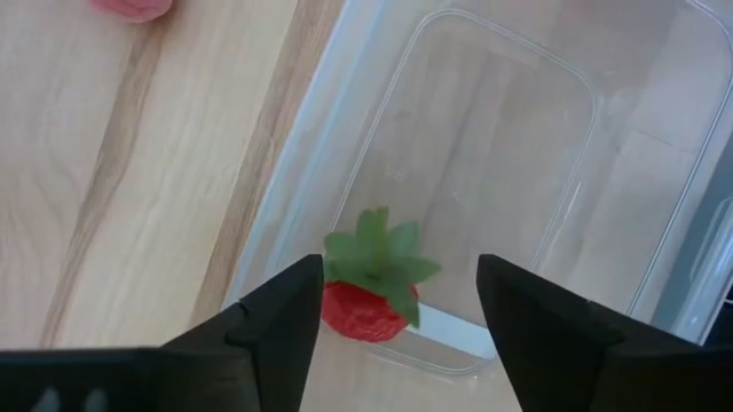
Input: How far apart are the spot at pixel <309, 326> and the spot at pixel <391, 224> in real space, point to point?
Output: 6.1 cm
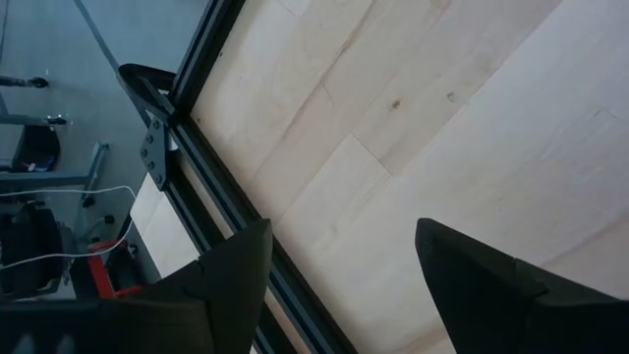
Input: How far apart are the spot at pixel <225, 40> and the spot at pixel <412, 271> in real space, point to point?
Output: 25.8 cm
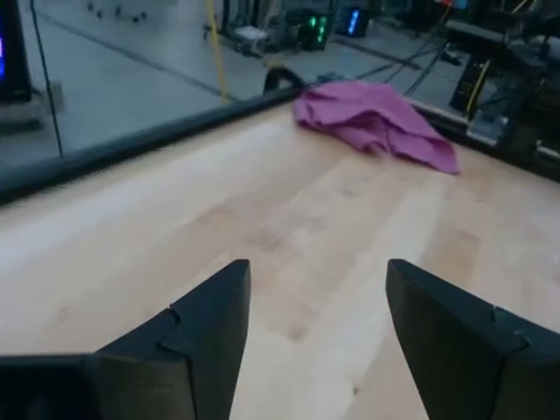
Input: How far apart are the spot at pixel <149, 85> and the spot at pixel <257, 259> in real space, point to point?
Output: 280.0 cm
